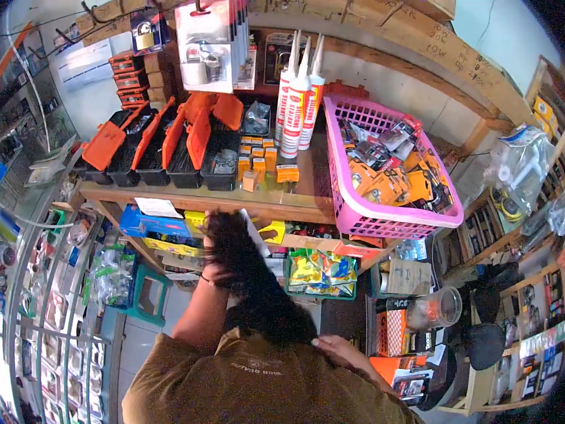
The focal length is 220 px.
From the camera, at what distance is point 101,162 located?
382 mm

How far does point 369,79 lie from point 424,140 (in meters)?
0.268

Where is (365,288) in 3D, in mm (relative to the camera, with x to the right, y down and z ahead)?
(370, 332, 860)

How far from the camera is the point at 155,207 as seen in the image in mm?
487

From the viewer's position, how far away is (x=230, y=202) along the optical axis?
0.494 m

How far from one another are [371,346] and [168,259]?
3.233ft

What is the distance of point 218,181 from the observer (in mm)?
465

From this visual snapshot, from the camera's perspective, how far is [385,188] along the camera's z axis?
48.0cm

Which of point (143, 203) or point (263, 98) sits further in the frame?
point (263, 98)

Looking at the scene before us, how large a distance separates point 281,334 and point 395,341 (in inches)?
22.93

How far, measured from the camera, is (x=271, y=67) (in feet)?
1.863

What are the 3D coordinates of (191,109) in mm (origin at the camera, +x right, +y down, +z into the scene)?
(-203, -235, 423)

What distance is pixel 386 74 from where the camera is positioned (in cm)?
54.2

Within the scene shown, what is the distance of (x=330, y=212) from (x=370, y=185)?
120 mm

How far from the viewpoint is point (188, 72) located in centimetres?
18.9

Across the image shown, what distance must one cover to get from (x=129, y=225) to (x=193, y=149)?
46.7 centimetres

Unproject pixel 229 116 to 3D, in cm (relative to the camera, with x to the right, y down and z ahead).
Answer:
(-13.3, -24.6, 51.1)

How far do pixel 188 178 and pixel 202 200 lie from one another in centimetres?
6.3

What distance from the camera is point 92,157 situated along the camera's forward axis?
0.356 metres
